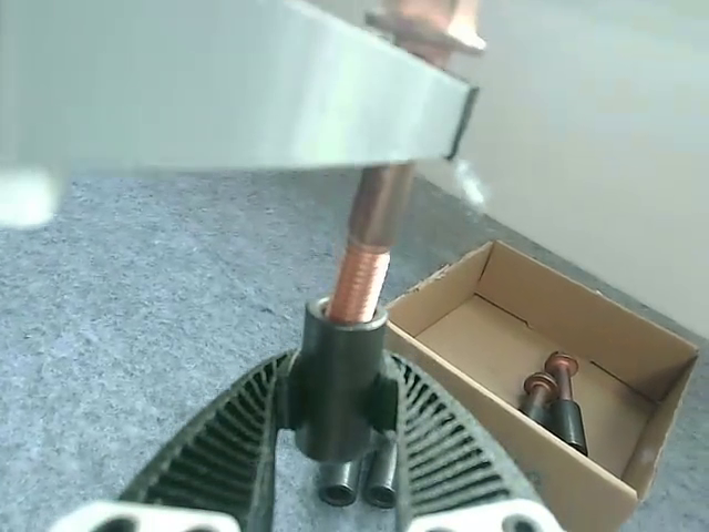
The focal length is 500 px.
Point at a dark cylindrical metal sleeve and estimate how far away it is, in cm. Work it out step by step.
Pixel: (338, 479)
Endpoints: (318, 483), (358, 483)
Apparent span = 358 - 318 = 40 px
Actual span ~ 1.9 cm
Distance = focal length * actual span / apparent span = 500 * 1.9 / 40 = 23.8 cm
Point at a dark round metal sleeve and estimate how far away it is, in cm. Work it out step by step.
Pixel: (338, 362)
Endpoints: (292, 376), (376, 388)
Apparent span = sqrt((376 - 292)**2 + (388 - 376)**2) = 85 px
Actual span ~ 1.9 cm
Distance = focal length * actual span / apparent span = 500 * 1.9 / 85 = 11.2 cm
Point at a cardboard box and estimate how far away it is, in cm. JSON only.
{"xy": [483, 321], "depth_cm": 37.8}
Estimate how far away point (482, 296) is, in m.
0.401
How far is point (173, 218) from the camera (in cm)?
42.1
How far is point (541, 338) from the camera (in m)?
0.374
